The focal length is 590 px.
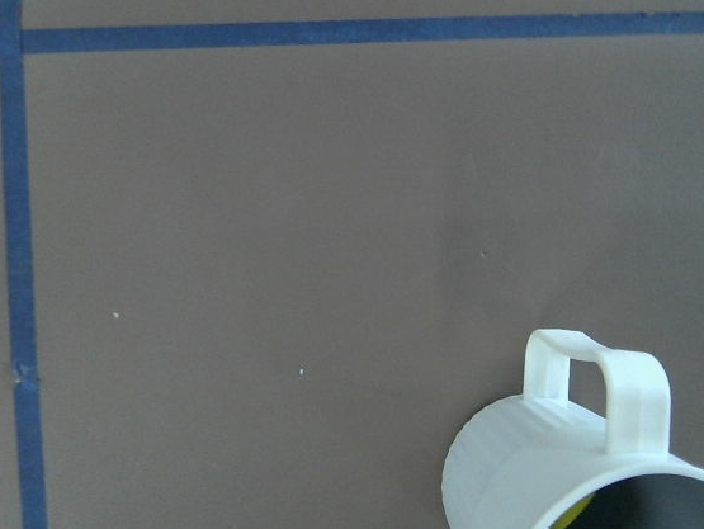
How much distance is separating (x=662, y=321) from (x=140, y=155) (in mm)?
231

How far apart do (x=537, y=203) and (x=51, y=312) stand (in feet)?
0.671

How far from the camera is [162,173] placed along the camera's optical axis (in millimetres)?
242

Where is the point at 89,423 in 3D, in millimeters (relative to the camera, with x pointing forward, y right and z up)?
(242, -106, -64)

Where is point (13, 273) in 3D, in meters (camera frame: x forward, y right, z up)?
(0.241, -0.136, -0.004)

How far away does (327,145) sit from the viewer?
0.803 feet

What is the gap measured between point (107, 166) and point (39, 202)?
3.0 centimetres

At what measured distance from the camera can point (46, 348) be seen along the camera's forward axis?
9.50 inches

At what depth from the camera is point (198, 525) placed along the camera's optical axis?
0.244 meters

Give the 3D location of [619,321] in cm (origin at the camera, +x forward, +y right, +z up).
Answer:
(25.0, 11.5, -2.4)

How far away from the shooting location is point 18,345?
241 millimetres

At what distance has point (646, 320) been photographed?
9.85 inches

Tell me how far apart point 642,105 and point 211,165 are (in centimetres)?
18.5

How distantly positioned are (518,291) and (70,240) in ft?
0.607

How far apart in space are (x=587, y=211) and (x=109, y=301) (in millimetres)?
202

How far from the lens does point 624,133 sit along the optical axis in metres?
0.249

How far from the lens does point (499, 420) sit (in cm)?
22.7

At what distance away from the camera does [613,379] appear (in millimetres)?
174
